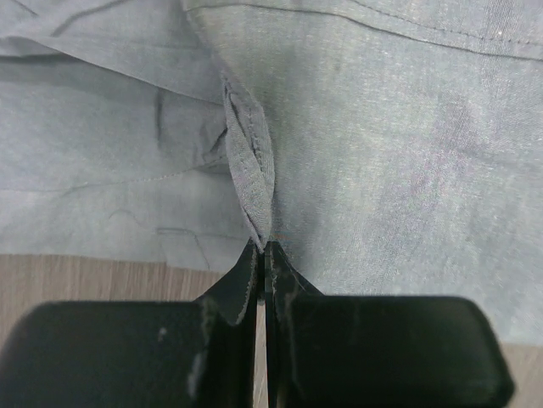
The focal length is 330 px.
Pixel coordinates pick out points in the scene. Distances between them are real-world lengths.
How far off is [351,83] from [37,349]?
6.62 inches

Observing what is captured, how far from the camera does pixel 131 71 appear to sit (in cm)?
17.4

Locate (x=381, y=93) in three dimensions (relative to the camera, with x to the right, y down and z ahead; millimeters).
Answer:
(56, -57, 169)

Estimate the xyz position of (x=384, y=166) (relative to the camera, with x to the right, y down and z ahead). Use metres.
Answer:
(0.060, -0.021, 0.177)

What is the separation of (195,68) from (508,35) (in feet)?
0.515

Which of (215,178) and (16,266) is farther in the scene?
(16,266)

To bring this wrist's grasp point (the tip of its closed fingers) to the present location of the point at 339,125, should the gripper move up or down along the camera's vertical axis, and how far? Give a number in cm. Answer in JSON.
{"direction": "up", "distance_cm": 6.0}

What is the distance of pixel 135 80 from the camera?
0.600 feet

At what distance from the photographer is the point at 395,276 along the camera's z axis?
19.4 centimetres

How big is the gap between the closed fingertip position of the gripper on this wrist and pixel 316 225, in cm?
4.5

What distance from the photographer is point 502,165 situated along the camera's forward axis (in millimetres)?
176

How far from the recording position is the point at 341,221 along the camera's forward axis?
183mm

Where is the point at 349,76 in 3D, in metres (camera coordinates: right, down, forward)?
(0.039, -0.065, 0.167)

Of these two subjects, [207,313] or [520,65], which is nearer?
[207,313]

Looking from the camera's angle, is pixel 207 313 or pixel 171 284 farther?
pixel 171 284

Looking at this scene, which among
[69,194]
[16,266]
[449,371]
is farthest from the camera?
[16,266]

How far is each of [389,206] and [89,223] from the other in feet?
0.586

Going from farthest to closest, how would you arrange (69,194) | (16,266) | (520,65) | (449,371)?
(16,266) > (69,194) > (520,65) > (449,371)

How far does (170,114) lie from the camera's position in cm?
18.6

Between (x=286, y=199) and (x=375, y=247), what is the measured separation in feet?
0.191

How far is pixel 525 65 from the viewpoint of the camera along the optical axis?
0.539ft

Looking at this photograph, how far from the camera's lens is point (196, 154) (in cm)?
18.8

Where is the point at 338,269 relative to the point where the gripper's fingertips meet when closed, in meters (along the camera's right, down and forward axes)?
(0.041, 0.018, 0.042)

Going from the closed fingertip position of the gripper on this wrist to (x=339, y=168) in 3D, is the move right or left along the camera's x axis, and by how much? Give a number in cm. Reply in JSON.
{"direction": "right", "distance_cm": 3.9}

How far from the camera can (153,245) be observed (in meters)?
0.207

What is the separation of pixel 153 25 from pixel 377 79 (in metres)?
0.117

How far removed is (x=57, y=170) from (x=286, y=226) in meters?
0.137
